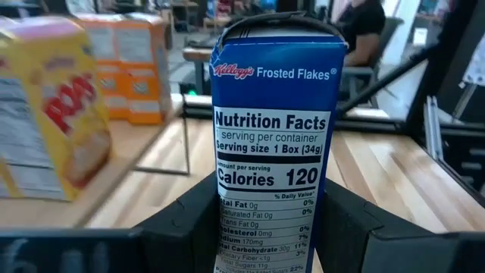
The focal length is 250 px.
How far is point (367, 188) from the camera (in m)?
0.457
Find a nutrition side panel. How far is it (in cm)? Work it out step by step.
Pixel: (273, 189)
Opposite edges: (218, 189), (317, 189)
Apparent span = 317 − 218 = 99 px
Physical span ≈ 3.2 cm
Distance from the camera = focal length × physical span ÷ apparent span = 250 × 3.2 ÷ 99 = 8.1 cm
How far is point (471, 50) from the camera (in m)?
2.690
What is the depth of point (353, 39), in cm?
155.5
